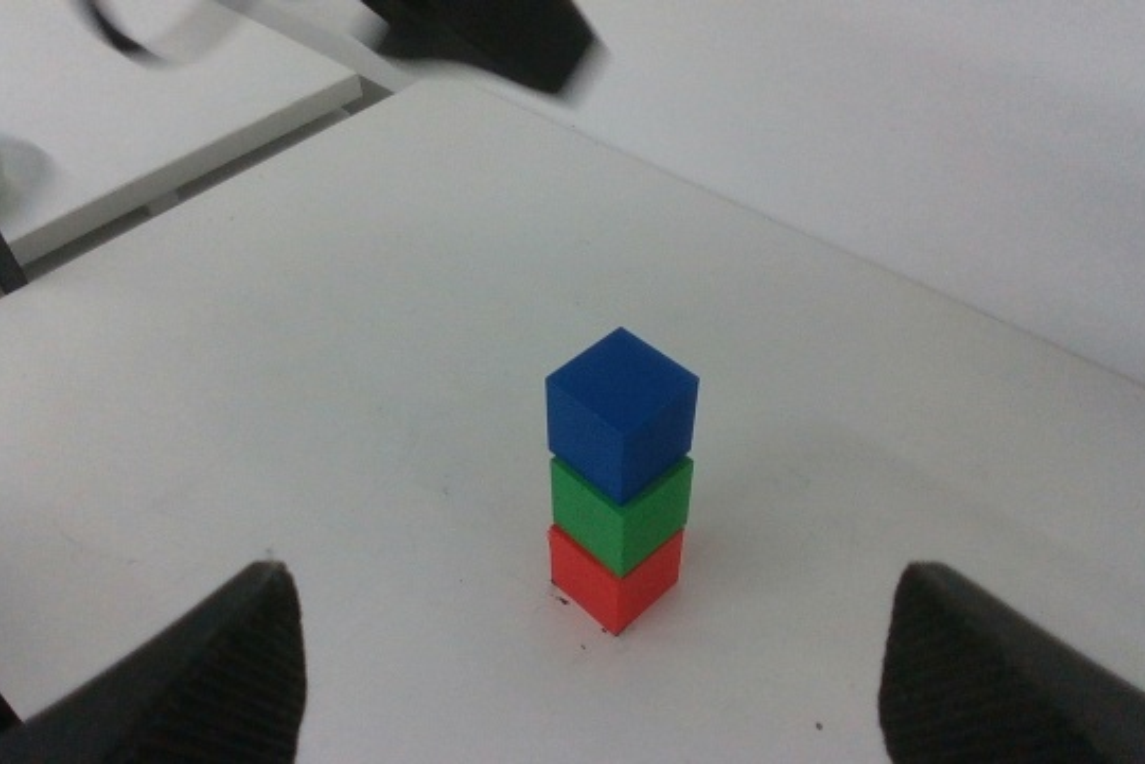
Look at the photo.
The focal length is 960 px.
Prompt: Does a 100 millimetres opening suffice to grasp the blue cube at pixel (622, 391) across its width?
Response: Yes.

